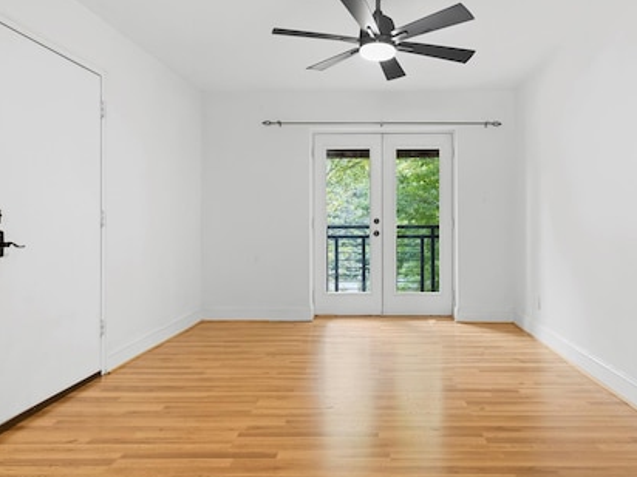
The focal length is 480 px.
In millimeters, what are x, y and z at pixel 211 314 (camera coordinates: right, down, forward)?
(-1137, 809, 5385)

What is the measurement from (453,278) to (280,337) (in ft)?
6.59

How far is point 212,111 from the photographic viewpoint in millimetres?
5324

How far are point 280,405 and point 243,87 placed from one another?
3.44 meters

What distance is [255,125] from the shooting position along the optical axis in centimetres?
526

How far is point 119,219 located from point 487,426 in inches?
116

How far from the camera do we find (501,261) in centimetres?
497

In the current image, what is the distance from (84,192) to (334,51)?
2167mm

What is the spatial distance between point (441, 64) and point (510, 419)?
297cm

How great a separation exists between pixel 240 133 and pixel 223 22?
6.33 feet

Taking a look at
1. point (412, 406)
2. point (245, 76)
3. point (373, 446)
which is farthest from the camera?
point (245, 76)

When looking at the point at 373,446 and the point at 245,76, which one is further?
the point at 245,76

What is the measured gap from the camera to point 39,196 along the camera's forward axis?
114 inches

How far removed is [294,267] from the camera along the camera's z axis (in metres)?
5.27

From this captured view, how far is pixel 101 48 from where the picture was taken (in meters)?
3.48

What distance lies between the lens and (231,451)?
233cm

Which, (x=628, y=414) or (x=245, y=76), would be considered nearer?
(x=628, y=414)

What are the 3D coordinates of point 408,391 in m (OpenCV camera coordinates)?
(0.57, 0.95, 2.99)

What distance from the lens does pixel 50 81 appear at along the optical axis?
296 cm

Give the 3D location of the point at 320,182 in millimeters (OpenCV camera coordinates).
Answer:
(43, -630, 5362)

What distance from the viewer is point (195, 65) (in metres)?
4.43

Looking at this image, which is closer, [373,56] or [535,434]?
[535,434]

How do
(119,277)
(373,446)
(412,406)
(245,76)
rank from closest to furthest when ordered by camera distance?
(373,446)
(412,406)
(119,277)
(245,76)
